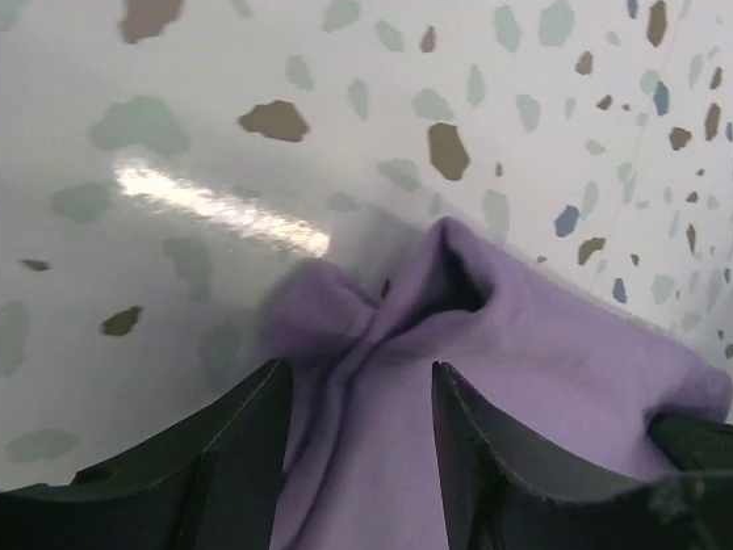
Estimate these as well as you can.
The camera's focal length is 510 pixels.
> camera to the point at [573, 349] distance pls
0.204 m
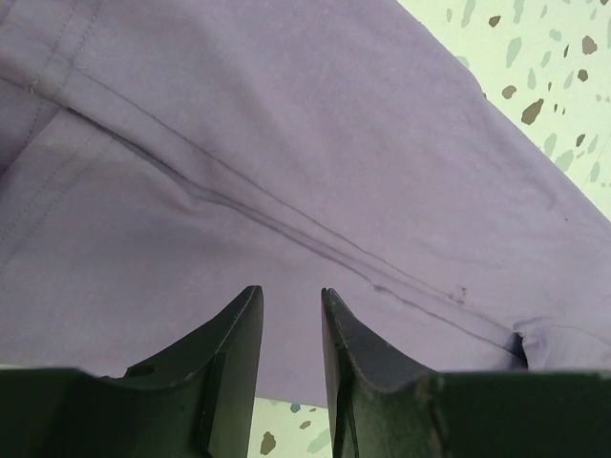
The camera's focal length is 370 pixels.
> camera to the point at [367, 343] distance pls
0.088 m
